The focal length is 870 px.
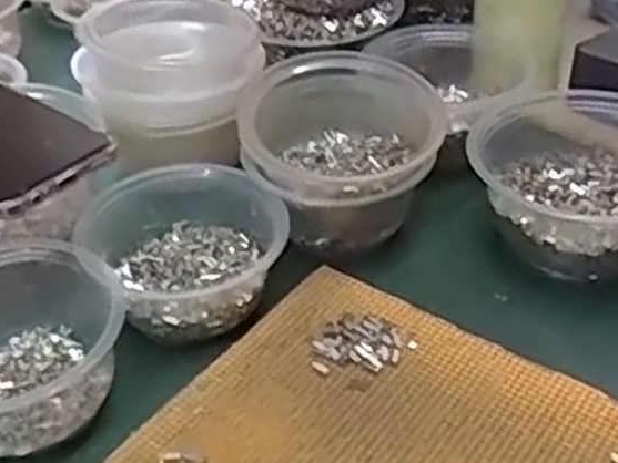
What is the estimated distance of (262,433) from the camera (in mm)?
416

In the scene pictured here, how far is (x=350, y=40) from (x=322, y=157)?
12.9 cm

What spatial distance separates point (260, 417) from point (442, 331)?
110mm

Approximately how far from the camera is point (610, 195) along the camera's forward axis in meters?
0.542

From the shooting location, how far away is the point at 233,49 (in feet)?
1.955

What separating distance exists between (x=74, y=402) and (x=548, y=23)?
401 mm

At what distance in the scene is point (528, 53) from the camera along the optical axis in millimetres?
596

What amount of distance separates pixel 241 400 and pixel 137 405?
0.056m

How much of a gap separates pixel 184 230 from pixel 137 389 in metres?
0.107

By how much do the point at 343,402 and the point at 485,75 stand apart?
0.314 m

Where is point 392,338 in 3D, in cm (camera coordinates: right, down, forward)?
(4.4, 5.6, 46.0)

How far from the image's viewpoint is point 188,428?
419mm

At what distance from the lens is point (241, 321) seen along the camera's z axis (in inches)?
18.55

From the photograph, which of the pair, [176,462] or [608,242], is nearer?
[176,462]

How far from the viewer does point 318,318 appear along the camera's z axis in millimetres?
475

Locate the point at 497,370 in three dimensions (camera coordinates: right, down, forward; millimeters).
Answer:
(94, 70, 442)

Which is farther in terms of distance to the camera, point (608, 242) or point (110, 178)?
point (110, 178)

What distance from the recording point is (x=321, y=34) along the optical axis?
63.0 cm

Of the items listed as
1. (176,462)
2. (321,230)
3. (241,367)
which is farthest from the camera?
(321,230)

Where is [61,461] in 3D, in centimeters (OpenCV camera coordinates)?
(-11.9, 11.1, 41.7)

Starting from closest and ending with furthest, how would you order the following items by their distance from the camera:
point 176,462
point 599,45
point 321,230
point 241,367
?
point 176,462
point 241,367
point 321,230
point 599,45

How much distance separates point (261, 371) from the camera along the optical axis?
1.473ft

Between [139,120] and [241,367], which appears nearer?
[241,367]
